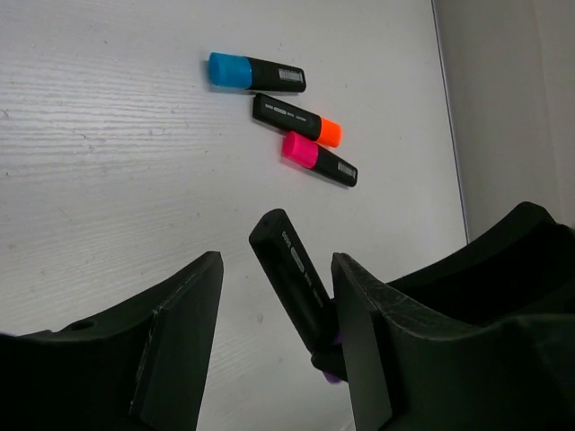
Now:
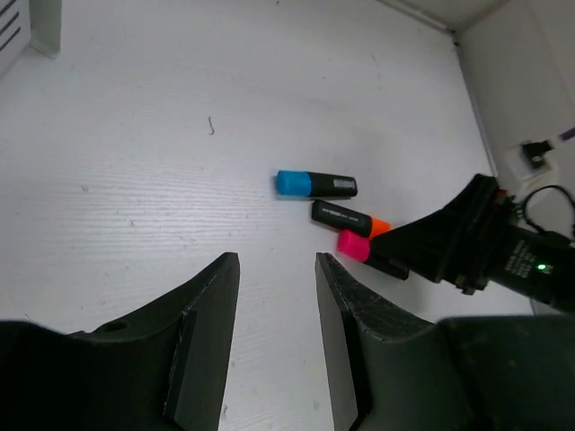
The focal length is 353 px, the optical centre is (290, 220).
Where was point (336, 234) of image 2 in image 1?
[281, 136]
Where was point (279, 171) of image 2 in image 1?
[212, 54]
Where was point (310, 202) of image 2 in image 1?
[250, 96]
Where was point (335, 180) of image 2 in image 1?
[280, 71]
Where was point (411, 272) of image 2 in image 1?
[358, 176]
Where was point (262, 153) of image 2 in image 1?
[189, 27]
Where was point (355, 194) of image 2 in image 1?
[303, 89]
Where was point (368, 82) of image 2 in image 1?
out of view
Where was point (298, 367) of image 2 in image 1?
[240, 282]
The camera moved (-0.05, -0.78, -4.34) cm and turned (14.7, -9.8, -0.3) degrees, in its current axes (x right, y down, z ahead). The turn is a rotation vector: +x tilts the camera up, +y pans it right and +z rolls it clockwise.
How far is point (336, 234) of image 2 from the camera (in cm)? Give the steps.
Same point in image 1: (281, 136)
Lens distortion: small
Corrected for the turn = (281, 136) rotated by (-14.7, 9.8, 0.3) degrees = (342, 228)
Shift in x = 342 - 336 = 6 px, too small to triangulate
Depth ≈ 38.5 cm
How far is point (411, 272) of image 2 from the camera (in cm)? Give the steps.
Same point in image 1: (358, 176)
Lens distortion: small
Corrected for the turn = (358, 176) rotated by (-14.7, 9.8, 0.3) degrees = (424, 268)
Shift in x = 424 - 411 = 13 px
Pixels from centre = 424 - 290 = 134 px
Depth = (focal length · move right - pixels from centre · move ahead) / shift = (353 · (-0.05) - 134 · (-4.34)) / 13 = (-17.65 - (-581.56)) / 13 = 563.91 / 13 = 43.4 cm
